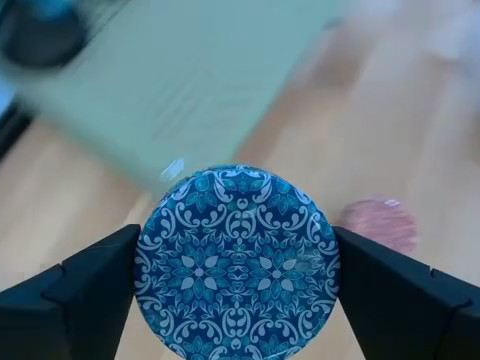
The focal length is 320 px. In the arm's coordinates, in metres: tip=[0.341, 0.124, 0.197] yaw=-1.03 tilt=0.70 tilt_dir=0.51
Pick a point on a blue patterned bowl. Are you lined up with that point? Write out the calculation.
Blue patterned bowl: pixel (237, 262)
Going straight down, the gripper lands at: (232, 239)
Offset right in the image ≈ -0.001 m
Offset up in the image ≈ -0.009 m
Image right, in the arm's axes = (cos(yaw), sin(yaw)) = (cos(-1.03), sin(-1.03)) = (0.515, -0.857)
Image up, in the arm's axes = (-sin(yaw), cos(yaw)) = (0.857, 0.515)
Move = offset right · image right + offset up · image up = -0.001 · (0.515, -0.857) + (-0.009) · (0.857, 0.515) = (-0.008, -0.004) m
Goal = tip + move = (0.341, 0.124) + (-0.008, -0.004) = (0.333, 0.120) m
Distance to move = √((-0.008)² + (-0.004)²) = 0.009 m
Lined up (within 0.02 m)? 0.009 < 0.02, so yes
